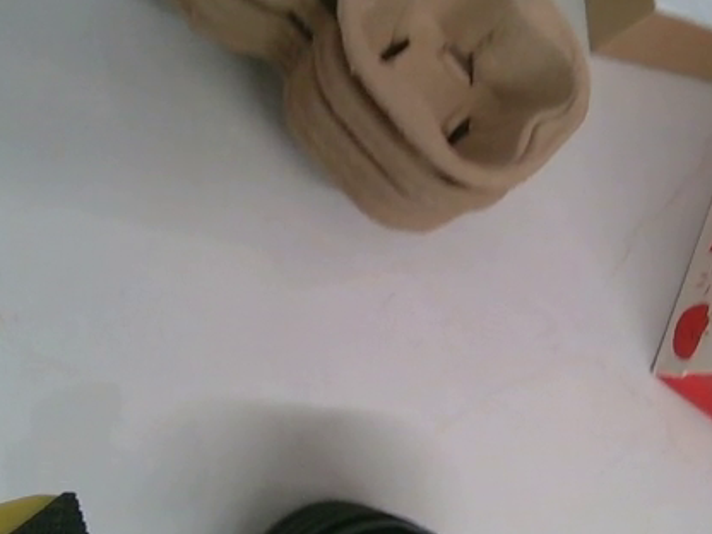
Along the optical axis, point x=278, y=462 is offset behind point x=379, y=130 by 5.5 centimeters.
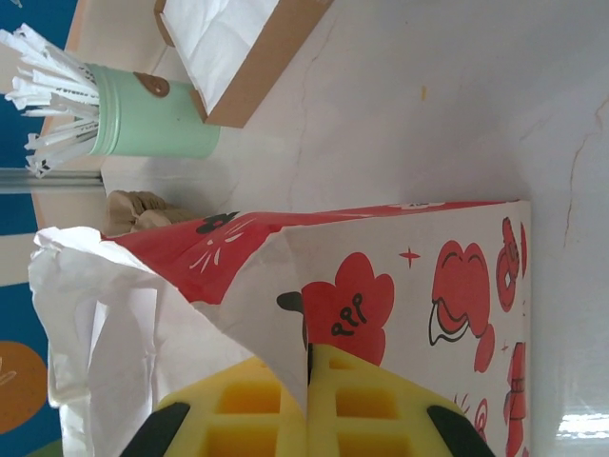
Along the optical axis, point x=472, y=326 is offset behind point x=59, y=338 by 3.7 centimeters.
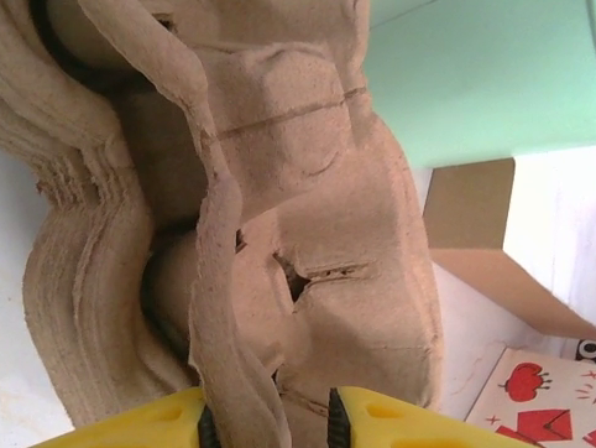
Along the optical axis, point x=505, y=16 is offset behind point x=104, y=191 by 7.8 centimeters.
